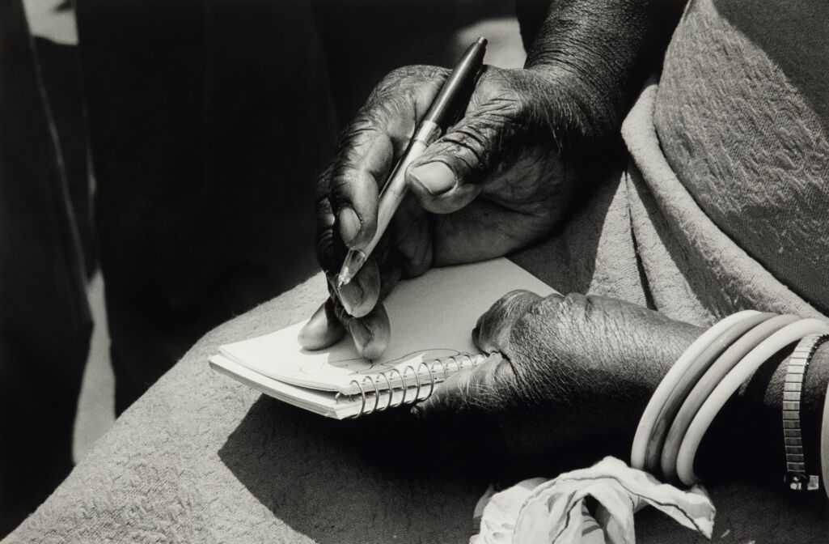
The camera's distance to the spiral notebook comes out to 57.3 cm.
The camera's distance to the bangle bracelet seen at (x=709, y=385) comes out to 48.3 cm.
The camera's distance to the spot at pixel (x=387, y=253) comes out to 60.8 cm.
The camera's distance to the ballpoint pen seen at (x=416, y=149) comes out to 59.2 cm.
